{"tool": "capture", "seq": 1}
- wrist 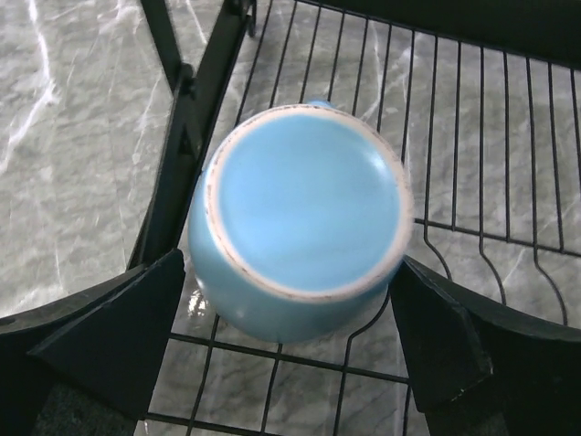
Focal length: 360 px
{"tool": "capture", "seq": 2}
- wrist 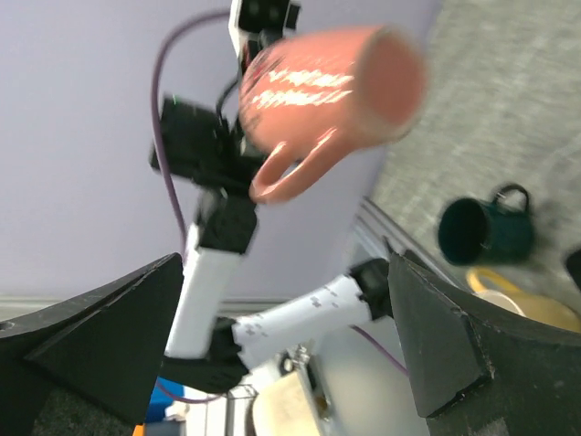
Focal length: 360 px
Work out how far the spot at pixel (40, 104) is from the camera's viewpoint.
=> about 22.6in
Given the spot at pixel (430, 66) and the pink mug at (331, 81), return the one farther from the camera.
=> the spot at pixel (430, 66)
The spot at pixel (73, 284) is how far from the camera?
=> about 28.8in
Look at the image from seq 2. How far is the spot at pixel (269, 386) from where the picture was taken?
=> about 61.4in
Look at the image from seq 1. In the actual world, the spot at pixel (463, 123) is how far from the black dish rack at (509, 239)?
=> about 3.6in
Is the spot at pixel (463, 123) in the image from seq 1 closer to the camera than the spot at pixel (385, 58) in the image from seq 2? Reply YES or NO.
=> NO
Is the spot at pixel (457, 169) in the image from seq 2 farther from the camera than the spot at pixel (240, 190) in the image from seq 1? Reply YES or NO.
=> YES
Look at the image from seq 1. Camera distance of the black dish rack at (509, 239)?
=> about 9.5in
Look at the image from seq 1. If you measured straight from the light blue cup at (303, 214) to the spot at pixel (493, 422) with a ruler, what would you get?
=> about 2.4in
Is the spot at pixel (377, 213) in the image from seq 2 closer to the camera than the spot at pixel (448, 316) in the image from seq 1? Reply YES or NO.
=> NO
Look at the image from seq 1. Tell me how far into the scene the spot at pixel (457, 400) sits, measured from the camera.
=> about 3.3in
